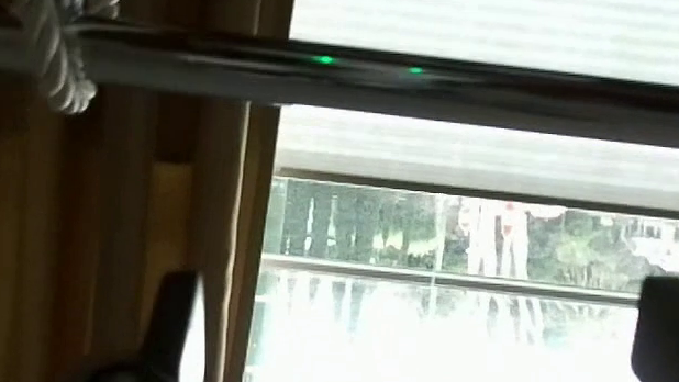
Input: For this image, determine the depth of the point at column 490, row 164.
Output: 1.31m.
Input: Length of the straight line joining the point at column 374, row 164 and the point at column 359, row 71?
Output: 1.01m.
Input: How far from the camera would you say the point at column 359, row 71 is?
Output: 0.29m.
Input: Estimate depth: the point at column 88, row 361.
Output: 1.04m.
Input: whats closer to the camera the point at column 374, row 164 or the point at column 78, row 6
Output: The point at column 78, row 6.
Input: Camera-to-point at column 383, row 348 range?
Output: 1.34m.
